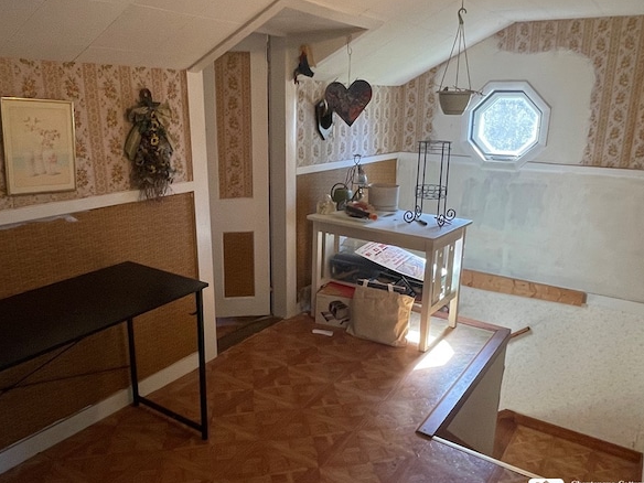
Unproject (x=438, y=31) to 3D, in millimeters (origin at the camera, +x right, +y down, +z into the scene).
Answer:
(760, -1372, 3519)

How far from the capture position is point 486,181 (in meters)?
4.28

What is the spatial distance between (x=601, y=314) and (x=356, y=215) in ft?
6.68

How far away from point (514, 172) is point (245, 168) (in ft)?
6.88

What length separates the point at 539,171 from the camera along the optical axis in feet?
13.3

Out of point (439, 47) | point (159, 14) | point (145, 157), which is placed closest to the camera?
point (159, 14)

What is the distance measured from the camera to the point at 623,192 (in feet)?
12.3

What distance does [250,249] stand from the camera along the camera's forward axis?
359cm

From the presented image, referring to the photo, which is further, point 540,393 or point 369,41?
point 540,393

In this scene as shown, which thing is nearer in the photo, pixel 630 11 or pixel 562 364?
pixel 630 11

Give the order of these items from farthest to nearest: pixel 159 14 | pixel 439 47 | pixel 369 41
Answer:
pixel 439 47, pixel 369 41, pixel 159 14

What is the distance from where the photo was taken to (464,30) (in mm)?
3678

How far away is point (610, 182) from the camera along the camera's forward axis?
3.79m

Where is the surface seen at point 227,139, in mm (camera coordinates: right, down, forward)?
(-598, -646, 3387)

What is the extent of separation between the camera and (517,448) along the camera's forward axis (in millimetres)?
3989

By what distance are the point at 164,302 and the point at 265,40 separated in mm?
1939

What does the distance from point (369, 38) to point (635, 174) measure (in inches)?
82.1

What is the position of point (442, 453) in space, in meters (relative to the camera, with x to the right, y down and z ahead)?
(0.52, 0.92, 2.31)

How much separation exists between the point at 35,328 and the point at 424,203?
11.6ft

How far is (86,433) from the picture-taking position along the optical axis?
2393 mm

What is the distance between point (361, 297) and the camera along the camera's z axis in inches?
129

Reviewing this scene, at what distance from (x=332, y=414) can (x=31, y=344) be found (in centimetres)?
143

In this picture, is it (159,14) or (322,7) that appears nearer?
(159,14)
